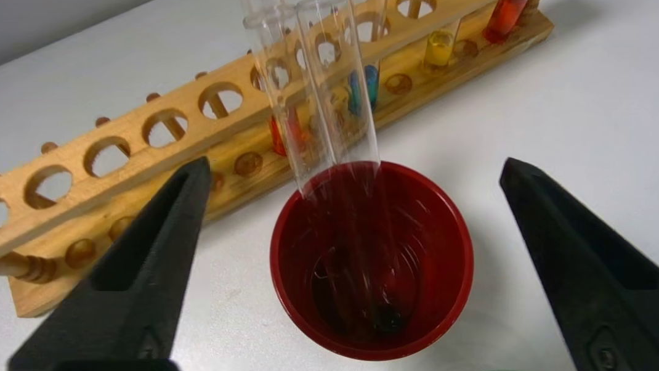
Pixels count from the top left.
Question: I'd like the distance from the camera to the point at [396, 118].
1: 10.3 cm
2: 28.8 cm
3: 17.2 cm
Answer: 2

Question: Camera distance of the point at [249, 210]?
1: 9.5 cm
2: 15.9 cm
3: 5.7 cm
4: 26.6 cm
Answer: 4

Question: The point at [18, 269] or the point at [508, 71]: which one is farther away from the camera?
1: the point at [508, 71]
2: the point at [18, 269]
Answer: 1

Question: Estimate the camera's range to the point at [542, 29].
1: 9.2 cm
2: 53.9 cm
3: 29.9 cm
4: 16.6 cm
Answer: 3

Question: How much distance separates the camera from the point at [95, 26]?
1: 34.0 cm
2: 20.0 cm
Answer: 1

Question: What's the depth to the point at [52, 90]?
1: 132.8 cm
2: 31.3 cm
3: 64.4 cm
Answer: 2

